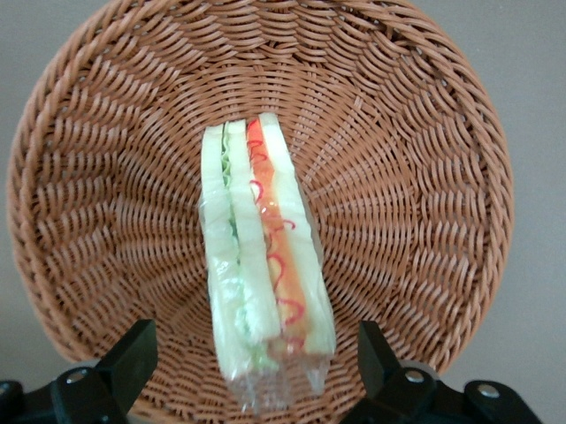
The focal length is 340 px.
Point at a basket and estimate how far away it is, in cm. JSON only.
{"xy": [392, 128], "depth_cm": 23.3}
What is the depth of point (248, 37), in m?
0.211
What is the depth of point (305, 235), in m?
0.165
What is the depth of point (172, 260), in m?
0.244
